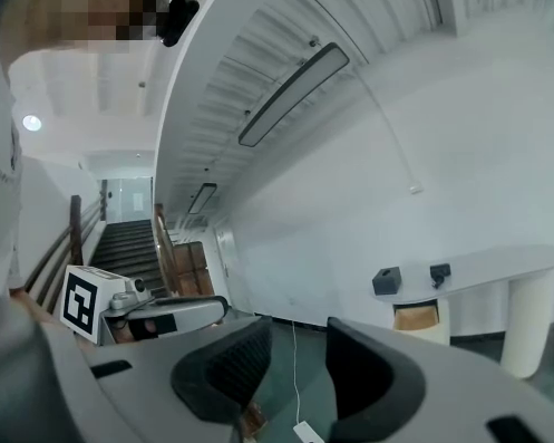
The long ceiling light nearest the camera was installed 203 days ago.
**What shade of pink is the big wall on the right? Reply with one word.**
White

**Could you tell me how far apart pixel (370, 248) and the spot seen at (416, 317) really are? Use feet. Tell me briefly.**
Roughly 2.3 feet in a straight line.

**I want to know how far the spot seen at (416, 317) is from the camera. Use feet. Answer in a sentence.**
I'd say 2.1 feet.

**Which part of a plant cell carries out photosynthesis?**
The chloroplast

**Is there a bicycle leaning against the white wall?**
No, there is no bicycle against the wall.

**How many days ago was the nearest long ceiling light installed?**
It was installed 203 days ago.

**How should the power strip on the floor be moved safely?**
Unplug it first, then lift it gently.

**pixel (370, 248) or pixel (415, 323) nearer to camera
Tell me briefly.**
Pixel (415, 323), by the look of it.

